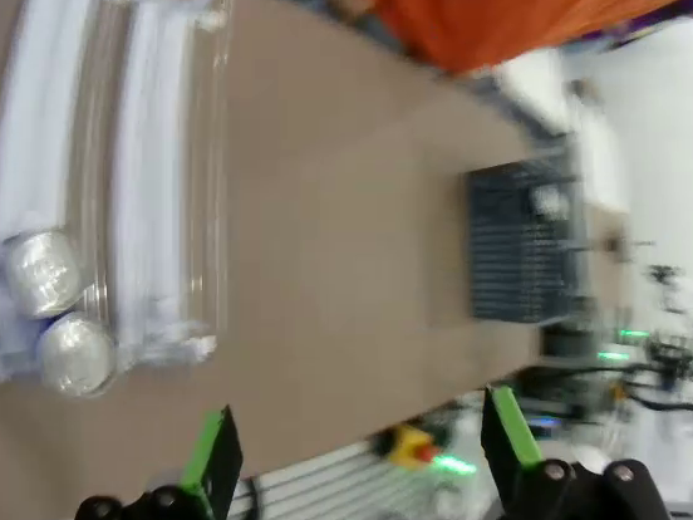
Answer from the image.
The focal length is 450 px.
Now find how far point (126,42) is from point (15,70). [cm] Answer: They're about 11.8 cm apart.
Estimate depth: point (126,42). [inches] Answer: I'd say 15.0 in.
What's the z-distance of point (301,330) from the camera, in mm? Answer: Point (301,330) sits about 540 mm away.
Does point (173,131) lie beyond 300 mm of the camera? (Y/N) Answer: Y
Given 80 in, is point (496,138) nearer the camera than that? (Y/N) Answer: Y
